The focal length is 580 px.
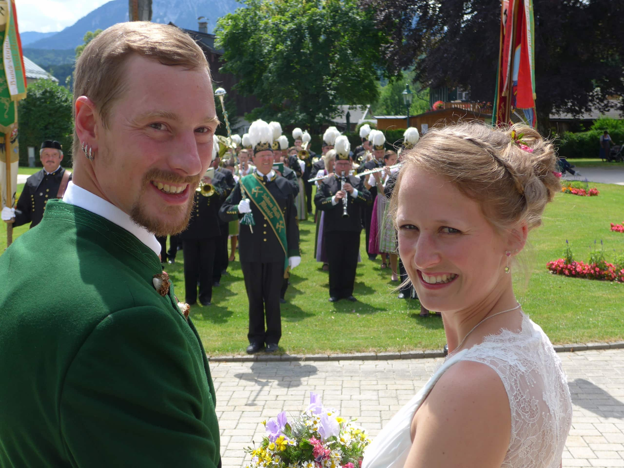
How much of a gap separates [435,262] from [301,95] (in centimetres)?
3579

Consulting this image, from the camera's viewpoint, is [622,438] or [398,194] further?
[622,438]

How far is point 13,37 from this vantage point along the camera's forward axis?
196 inches

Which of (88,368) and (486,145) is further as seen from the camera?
(486,145)

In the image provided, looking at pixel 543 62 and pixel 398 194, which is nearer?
pixel 398 194

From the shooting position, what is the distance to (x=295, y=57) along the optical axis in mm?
35656

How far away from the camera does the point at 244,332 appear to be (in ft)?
25.2

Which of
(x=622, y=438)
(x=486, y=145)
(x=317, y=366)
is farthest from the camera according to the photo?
(x=317, y=366)

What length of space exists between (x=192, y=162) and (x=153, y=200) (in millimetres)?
136

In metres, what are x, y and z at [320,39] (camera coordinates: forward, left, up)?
(36.28, -0.55, 12.12)

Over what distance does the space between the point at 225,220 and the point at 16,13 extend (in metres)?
3.52

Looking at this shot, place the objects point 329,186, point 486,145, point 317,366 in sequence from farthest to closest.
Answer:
point 329,186 → point 317,366 → point 486,145

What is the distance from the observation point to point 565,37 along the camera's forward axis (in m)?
27.3

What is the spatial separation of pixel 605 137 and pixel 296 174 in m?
24.4

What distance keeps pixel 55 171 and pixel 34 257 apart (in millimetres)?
7994

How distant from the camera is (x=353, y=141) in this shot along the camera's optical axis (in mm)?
36375

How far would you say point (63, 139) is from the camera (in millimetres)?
35969

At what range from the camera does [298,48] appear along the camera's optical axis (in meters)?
35.9

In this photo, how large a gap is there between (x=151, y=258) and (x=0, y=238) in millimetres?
14647

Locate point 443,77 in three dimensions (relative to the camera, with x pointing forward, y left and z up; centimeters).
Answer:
(2939, -662, 791)

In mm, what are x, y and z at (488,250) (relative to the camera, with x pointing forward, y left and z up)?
(1757, -533, -51)

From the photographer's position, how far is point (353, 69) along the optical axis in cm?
3609

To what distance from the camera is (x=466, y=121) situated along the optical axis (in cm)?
213
